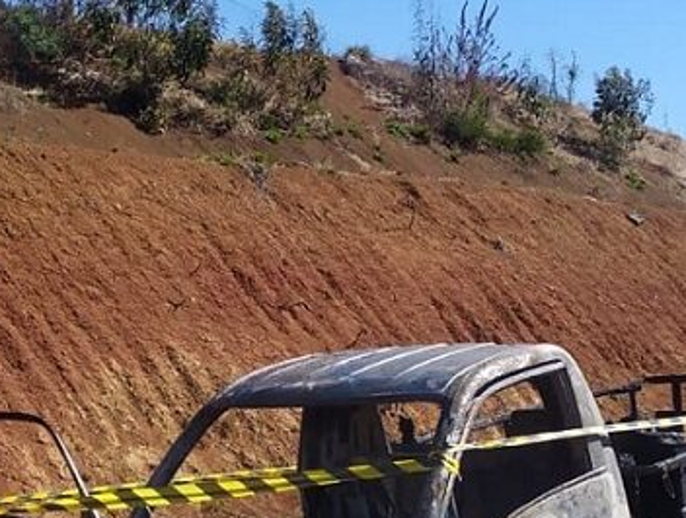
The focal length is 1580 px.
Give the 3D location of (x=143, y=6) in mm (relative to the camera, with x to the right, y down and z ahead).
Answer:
(-2459, -3093, 19657)

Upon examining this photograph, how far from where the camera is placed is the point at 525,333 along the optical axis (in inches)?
701

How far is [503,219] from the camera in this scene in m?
20.2

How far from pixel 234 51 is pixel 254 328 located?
324 inches

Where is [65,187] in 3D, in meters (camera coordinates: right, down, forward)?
(-2.50, -0.64, 14.25)

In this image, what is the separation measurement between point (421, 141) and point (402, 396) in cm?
1613

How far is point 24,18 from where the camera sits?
58.7 ft

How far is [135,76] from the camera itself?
1783 cm

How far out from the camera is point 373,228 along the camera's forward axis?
1753cm

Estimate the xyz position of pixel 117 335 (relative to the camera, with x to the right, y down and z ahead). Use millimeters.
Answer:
(-1811, 617, 12678)

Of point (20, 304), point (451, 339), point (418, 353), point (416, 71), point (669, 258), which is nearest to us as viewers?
point (418, 353)

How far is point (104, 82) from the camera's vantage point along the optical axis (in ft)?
58.5

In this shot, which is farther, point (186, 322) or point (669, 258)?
point (669, 258)

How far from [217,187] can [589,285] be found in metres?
5.96

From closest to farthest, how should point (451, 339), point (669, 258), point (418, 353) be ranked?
point (418, 353), point (451, 339), point (669, 258)

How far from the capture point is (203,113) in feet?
60.2

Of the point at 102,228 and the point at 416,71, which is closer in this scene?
the point at 102,228

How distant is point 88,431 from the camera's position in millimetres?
11499

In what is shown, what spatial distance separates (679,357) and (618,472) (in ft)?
41.8

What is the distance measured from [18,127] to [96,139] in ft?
3.21

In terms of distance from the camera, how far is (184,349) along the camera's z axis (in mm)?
13098

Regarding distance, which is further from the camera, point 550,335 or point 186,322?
point 550,335

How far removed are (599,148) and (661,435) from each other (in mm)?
18809
